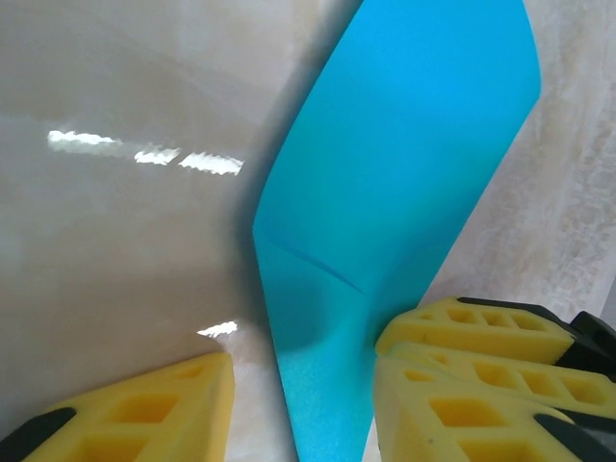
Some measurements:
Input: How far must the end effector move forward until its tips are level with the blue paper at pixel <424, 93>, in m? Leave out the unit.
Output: 0.041
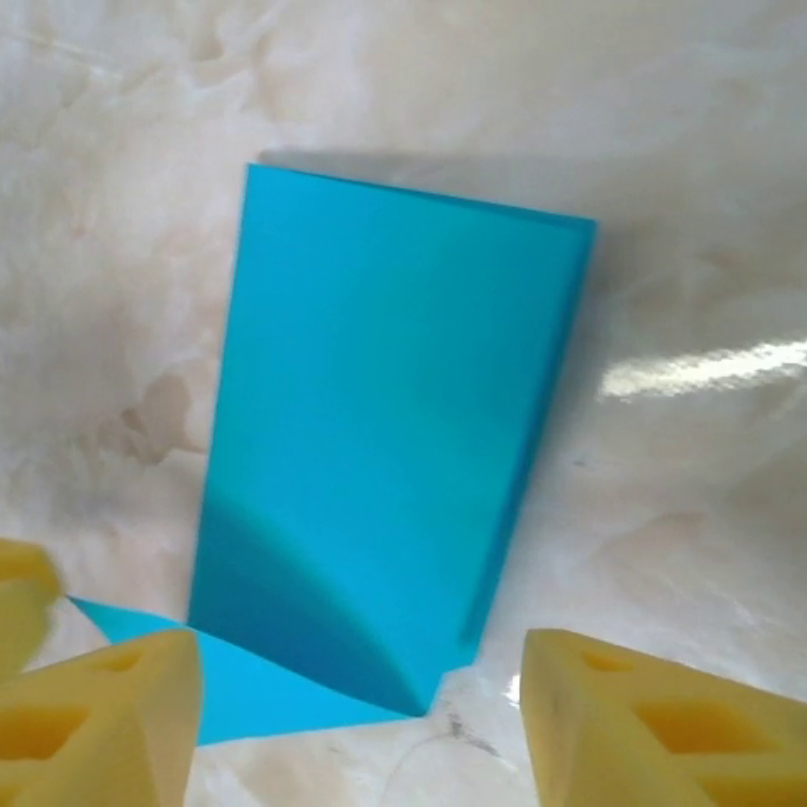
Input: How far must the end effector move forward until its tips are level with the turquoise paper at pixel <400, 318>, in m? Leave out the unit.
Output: 0.068
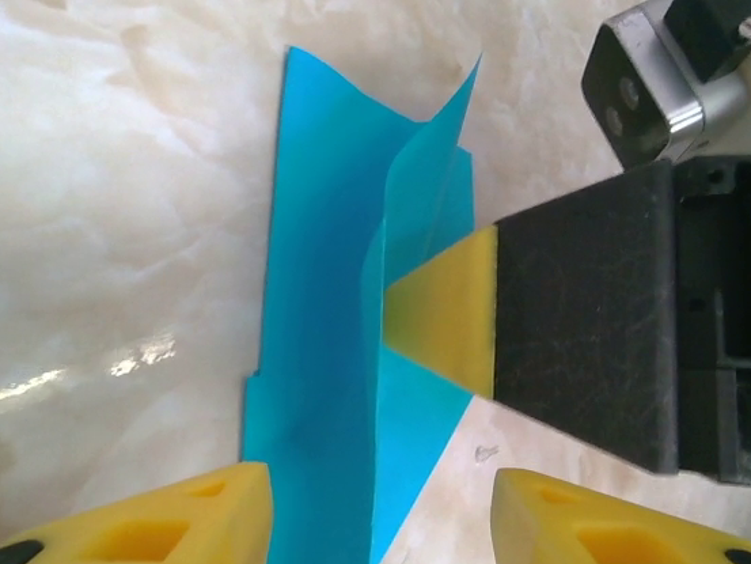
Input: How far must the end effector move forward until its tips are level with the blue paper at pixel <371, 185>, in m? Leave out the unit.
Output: 0.104
